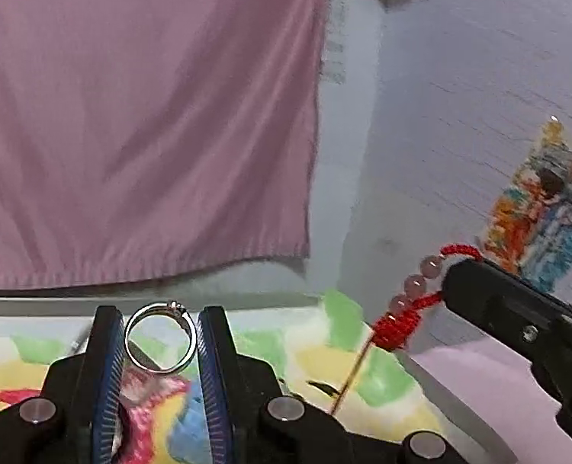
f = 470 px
1. Compute the depth of pixel (449, 427) in camera coordinates.
around 11.8 in
2. Compute the depth of pixel (76, 79) in camera coordinates.
around 40.3 in
3. Compute the depth of pixel (533, 363) in camera coordinates.
around 4.8 in
